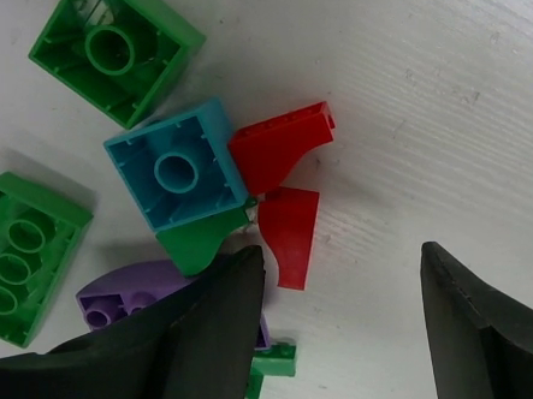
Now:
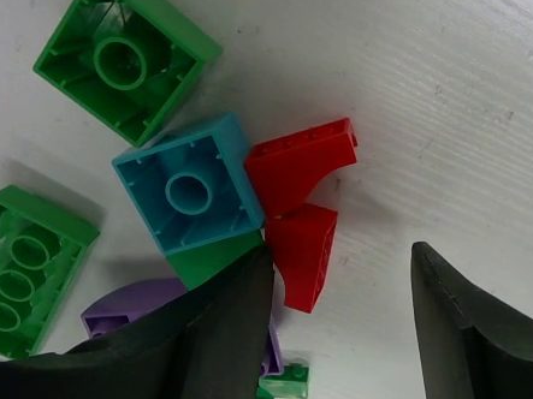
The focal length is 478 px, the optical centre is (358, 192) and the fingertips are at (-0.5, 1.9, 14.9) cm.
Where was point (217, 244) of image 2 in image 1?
[203, 221]
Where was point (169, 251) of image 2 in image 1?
[158, 229]
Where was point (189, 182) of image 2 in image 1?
[176, 161]
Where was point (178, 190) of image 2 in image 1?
[166, 170]
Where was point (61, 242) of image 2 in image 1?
[57, 226]
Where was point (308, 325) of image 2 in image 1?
[295, 303]
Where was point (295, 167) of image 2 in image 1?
[276, 147]
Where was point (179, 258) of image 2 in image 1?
[168, 236]
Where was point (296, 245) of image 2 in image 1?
[281, 225]
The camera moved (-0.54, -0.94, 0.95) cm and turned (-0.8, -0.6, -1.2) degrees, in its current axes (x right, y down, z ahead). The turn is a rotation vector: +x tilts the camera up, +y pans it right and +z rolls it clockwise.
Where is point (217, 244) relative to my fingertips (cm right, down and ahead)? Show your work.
Same point in image 1: (203, 221)
Lens distortion: small
Corrected for the turn = (203, 221) rotated by (0.8, 0.6, 1.2) degrees = (208, 211)
Parallax in y = 211 - 244 = -33 px
Pixels from centre = 211 - 192 = 19 px
Depth = (focal length * move down - pixels from centre * move ahead) / parallax = (478 * (-0.94) - 19 * 0.95) / (-33) = (-449.32 - 18.05) / (-33) = -467.37 / (-33) = 14.2 cm
Right of the camera = (x - centre x) * depth / focal length = (217 - 358) * 14.2 / 478 = -4.2 cm
Down from the camera = (y - centre y) * depth / focal length = (244 - 192) * 14.2 / 478 = 1.5 cm
Offset = (right, down, depth) - fingertips = (-4.2, 1.5, 14.2) - (-0.5, 1.9, 14.9) = (-3.7, -0.4, -0.7) cm
Between the fingers? maybe
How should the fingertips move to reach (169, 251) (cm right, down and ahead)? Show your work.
Same point in image 1: (158, 229)
Lens distortion: small
Corrected for the turn = (158, 229) rotated by (0.8, 0.6, 1.2) degrees = (163, 218)
Parallax in y = 218 - 251 = -33 px
Pixels from centre = 218 - 192 = 26 px
Depth = (focal length * move down - pixels from centre * move ahead) / parallax = (478 * (-0.94) - 26 * 0.95) / (-33) = (-449.32 - 24.7) / (-33) = -474.02 / (-33) = 14.4 cm
Right of the camera = (x - centre x) * depth / focal length = (169 - 358) * 14.4 / 478 = -5.7 cm
Down from the camera = (y - centre y) * depth / focal length = (251 - 192) * 14.4 / 478 = 1.8 cm
Offset = (right, down, depth) - fingertips = (-5.7, 1.8, 14.4) - (-0.5, 1.9, 14.9) = (-5.2, -0.1, -0.5) cm
Between the fingers? no
